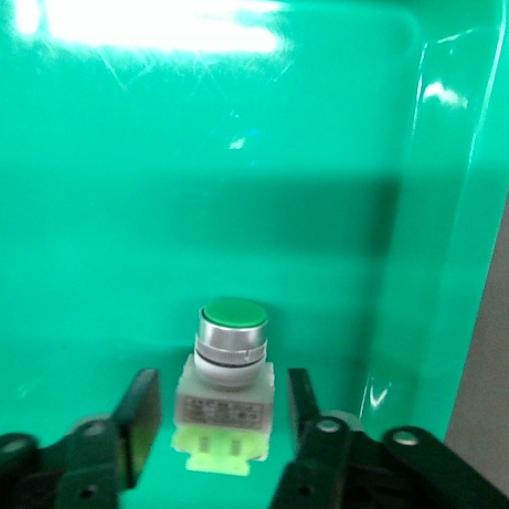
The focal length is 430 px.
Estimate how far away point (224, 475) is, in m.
0.202
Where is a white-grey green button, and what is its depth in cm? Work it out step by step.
Location: (225, 392)
Endpoints: (218, 473), (233, 299)
Size in the image = √((233 − 218)² + (473 − 299)²) = 175 px
True size ≈ 6.5 cm
Depth = focal length × true size / size in the image = 430 × 6.5 / 175 = 16.0 cm
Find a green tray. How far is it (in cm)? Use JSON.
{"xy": [115, 145], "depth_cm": 15.8}
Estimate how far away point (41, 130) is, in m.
0.157
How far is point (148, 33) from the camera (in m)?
0.146
